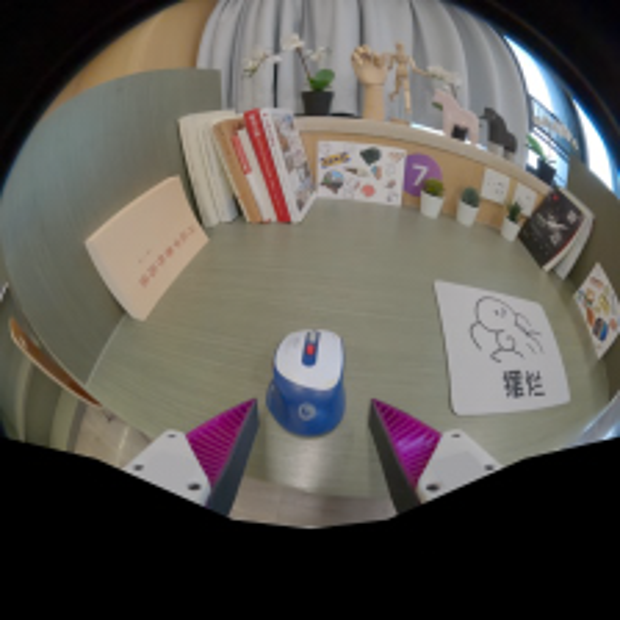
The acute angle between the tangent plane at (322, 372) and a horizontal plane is 5°.
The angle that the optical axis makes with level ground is 47°.
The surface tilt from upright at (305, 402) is 51°.
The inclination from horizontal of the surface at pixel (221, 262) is 0°.
